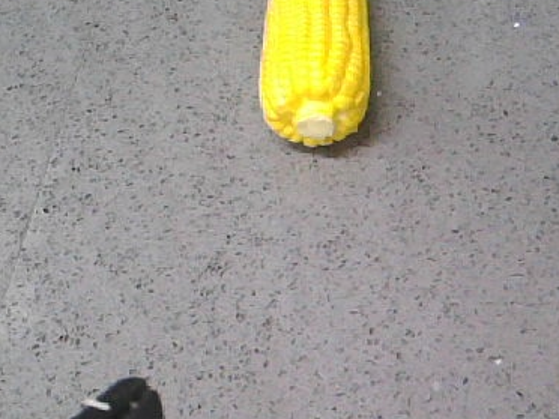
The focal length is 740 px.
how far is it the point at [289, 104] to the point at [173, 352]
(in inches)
4.5 inches
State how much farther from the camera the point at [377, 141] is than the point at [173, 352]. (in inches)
2.2 inches
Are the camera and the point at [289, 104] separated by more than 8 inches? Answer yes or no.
Yes
